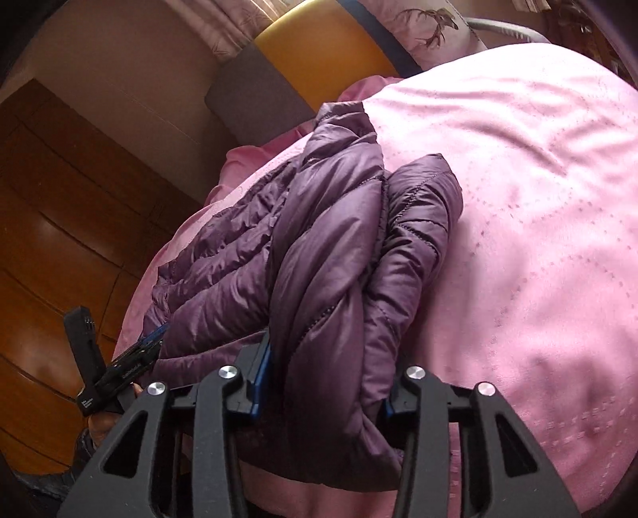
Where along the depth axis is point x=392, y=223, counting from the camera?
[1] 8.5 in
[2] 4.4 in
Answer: [2]
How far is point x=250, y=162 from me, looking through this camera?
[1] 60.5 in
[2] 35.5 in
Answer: [2]
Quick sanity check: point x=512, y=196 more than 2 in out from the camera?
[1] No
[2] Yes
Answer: [2]
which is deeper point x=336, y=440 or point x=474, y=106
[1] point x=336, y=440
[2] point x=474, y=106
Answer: [2]
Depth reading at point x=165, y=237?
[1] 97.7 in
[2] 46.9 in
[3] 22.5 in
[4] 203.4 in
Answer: [2]
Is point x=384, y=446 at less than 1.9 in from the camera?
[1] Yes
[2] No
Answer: [2]
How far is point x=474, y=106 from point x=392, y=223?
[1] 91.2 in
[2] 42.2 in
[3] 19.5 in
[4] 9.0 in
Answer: [4]
